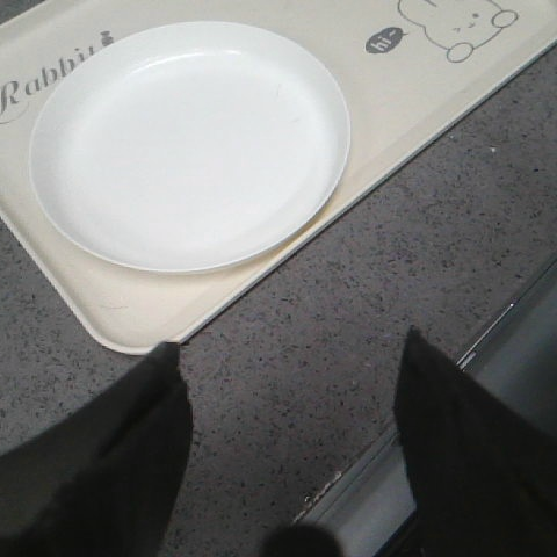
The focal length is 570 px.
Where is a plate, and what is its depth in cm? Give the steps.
Pixel: (189, 145)
Endpoints: (30, 147), (348, 147)
Apparent size = 348 - 30 = 318 px
Actual size ≈ 18.4 cm
Depth = focal length × actual size / apparent size = 570 × 18.4 / 318 = 33.0 cm
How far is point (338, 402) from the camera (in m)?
0.272
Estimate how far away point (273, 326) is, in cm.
29.2
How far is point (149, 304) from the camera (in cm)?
29.9
